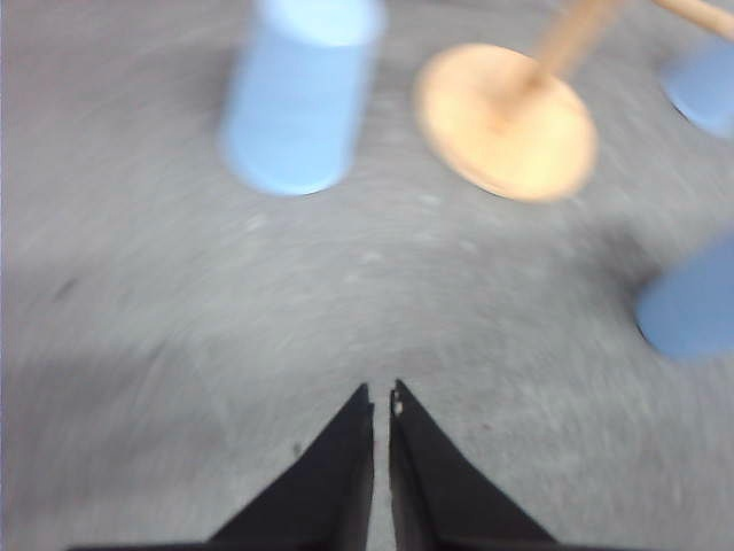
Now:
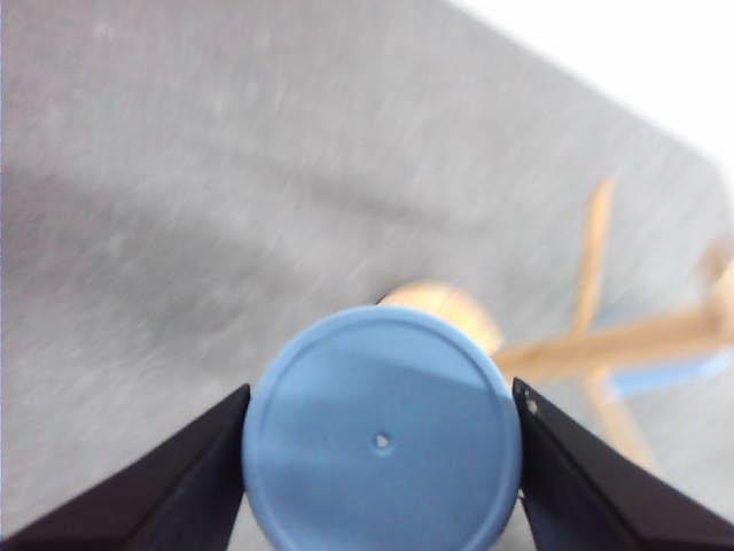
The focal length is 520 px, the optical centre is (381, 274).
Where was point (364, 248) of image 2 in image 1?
[399, 27]
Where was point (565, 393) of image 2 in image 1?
[648, 129]
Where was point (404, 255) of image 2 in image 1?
[439, 30]
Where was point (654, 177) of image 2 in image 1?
out of view
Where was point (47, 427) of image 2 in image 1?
[168, 155]
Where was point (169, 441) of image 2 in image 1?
on the gripper
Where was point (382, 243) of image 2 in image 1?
[415, 23]
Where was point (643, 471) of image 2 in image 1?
on the gripper
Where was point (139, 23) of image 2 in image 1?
out of view
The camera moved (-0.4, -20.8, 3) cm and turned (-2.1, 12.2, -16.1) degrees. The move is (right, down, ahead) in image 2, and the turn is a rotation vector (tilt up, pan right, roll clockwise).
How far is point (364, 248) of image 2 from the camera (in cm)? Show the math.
Same point in image 1: (399, 27)
Lens distortion: small
With the camera's turn undone = (399, 27) rotated by (2.1, -12.2, 16.1) degrees = (361, 3)
Shift in y = 3 - 248 = -245 px
Pixels from centre = 3 - 274 = -271 px
Depth = (focal length · move down - pixels from centre · move ahead) / shift = (520 · (-20.8) - (-271) · 3) / (-245) = (-10816 - (-813)) / (-245) = -10003 / (-245) = 40.8 cm
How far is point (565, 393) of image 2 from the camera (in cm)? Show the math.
Same point in image 1: (648, 129)
Lens distortion: small
With the camera's turn undone = (648, 129) rotated by (2.1, -12.2, 16.1) degrees = (552, 181)
Shift in y = 181 - 393 = -212 px
Pixels from centre = 181 - 274 = -93 px
Depth = (focal length · move down - pixels from centre · move ahead) / shift = (520 · (-20.8) - (-93) · 3) / (-212) = (-10816 - (-279)) / (-212) = -10537 / (-212) = 49.7 cm
